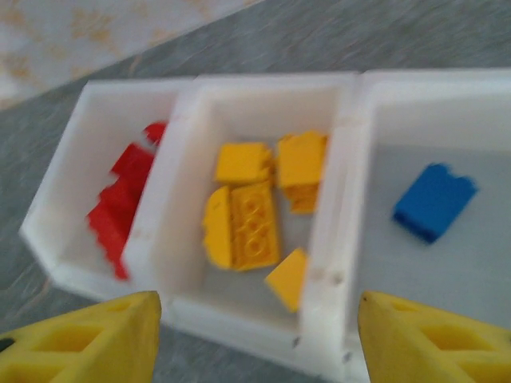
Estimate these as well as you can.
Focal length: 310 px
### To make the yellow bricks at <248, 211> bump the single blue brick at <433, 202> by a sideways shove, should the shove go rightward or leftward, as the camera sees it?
rightward

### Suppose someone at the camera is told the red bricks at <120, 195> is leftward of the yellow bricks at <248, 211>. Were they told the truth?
yes

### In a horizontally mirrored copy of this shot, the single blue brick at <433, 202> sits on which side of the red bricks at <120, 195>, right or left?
left

